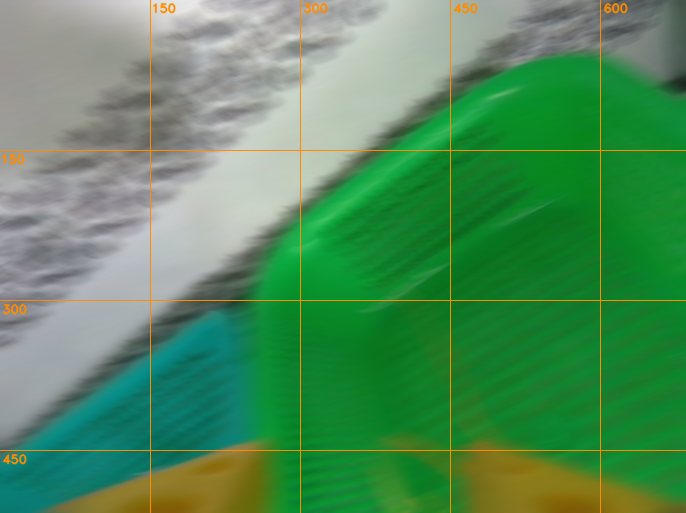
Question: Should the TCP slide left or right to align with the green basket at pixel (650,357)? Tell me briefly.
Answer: Right.

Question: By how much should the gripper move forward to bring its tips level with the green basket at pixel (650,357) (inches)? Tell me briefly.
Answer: 5.5 inches along the approach axis.

